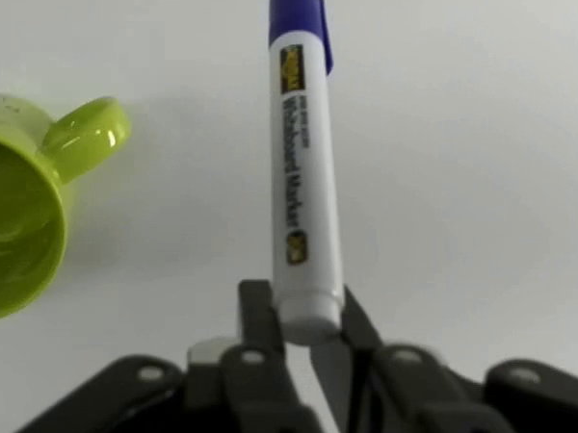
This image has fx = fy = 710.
**Question:** What's the z-distance of the white table at 560,186 from the camera?
**Answer:** ~43.6 cm

**Question:** What's the z-distance of the spot at pixel 49,424 from the camera?
**Answer:** ~10.1 cm

**Question:** What's the z-distance of the spot at pixel 23,20 from the camera?
**Answer:** ~33.8 cm

**Question:** What's the z-distance of the marker at 303,177 from the camera?
**Answer:** ~16.8 cm

**Question:** What's the z-distance of the spot at pixel 198,264 from the camera?
**Answer:** ~40.1 cm

**Question:** What's the z-distance of the spot at pixel 96,205 from the camera?
**Answer:** ~37.6 cm

